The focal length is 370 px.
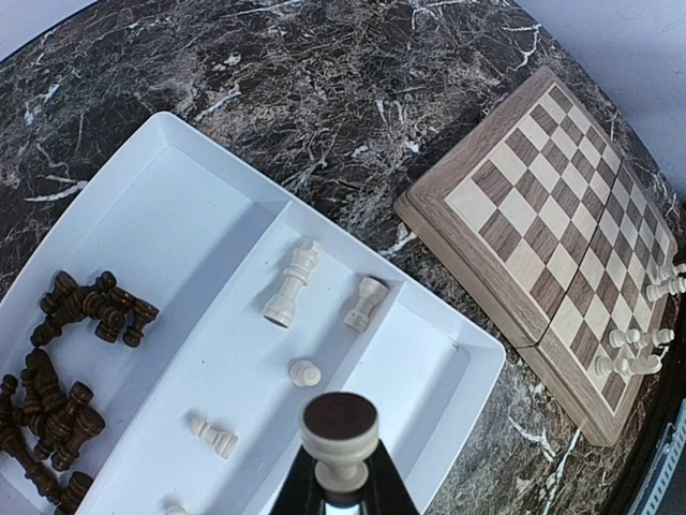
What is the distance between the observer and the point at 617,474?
24.7 cm

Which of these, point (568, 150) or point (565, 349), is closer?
point (565, 349)

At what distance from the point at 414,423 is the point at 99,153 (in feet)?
0.93

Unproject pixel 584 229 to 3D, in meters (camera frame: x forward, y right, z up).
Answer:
(0.274, 0.222, 0.026)

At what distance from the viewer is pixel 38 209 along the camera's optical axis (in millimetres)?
197

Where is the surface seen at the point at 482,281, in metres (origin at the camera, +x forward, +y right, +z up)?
(0.234, 0.100, -0.015)

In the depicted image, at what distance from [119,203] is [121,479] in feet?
0.57

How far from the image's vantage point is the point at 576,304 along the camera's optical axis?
0.25m

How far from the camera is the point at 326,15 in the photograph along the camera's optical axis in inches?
11.96

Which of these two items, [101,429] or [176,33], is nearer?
[101,429]

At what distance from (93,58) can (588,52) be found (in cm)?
67.3

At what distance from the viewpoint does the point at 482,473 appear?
0.22m

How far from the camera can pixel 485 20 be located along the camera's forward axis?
1.222ft

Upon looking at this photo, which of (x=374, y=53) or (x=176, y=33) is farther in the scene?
(x=374, y=53)

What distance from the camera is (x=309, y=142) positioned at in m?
0.26

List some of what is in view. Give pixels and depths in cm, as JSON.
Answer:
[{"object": "white divided tray", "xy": [161, 247], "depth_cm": 21.0}]

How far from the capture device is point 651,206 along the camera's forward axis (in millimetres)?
323
